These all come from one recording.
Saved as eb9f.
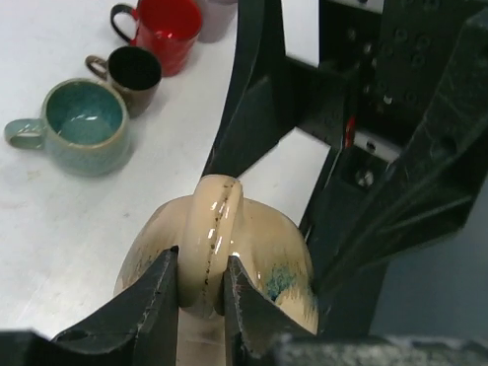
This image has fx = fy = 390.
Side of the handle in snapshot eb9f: left.
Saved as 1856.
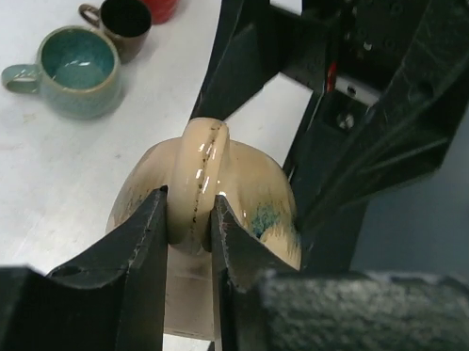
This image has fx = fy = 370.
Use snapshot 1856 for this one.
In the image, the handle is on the left.
